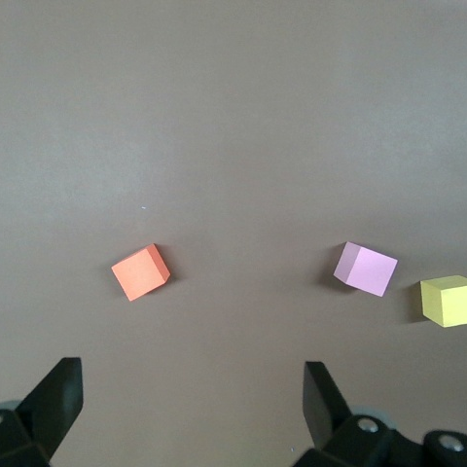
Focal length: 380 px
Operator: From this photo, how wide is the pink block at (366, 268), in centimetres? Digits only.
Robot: 8.1
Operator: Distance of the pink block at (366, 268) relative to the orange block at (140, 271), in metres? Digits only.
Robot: 0.338
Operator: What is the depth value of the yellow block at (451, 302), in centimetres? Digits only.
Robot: 56.5
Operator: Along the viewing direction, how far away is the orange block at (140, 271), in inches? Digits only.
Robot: 22.4
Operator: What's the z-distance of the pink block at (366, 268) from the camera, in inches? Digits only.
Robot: 22.1
